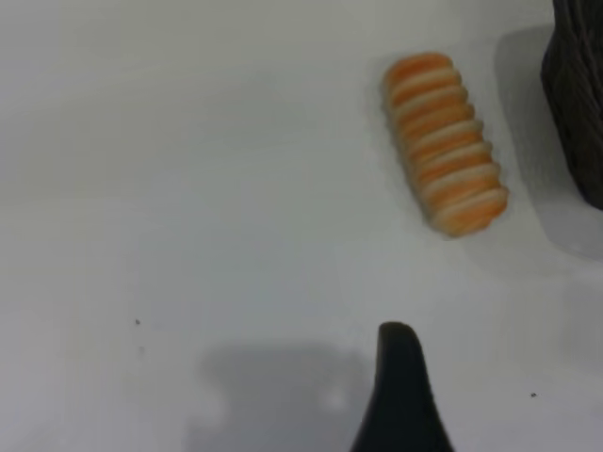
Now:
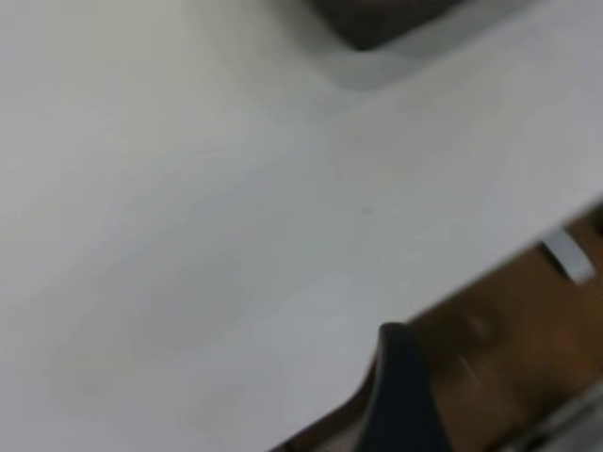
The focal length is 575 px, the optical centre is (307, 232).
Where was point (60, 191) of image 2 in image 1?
[224, 277]
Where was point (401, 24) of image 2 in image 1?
out of view
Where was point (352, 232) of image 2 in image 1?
[506, 420]
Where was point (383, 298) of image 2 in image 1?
out of view
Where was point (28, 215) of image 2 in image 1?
[189, 294]
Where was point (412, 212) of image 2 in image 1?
[575, 418]
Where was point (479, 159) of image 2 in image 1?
out of view
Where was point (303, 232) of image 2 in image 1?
[454, 403]
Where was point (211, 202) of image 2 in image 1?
[368, 337]
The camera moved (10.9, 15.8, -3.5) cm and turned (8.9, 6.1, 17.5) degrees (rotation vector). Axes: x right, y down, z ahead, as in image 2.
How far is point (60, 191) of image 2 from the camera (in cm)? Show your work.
Same point in image 1: (224, 277)
Lens distortion: small
Corrected for the turn = (224, 277) rotated by (-8.9, -6.1, -17.5) degrees = (190, 403)
Disparity in y = 403 - 191 = 212 px
Pixels from centre = 403 - 232 = 171 px
Depth = (focal length · move down - pixels from centre · move ahead) / disparity = (575 · 15.8 - 171 · (-3.5)) / 212 = (9085 - (-598.5)) / 212 = 9683.5 / 212 = 45.7 cm
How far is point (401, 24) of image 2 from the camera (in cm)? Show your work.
Same point in image 1: out of view, so can't triangulate
Depth by eye ≈ 51.1 cm
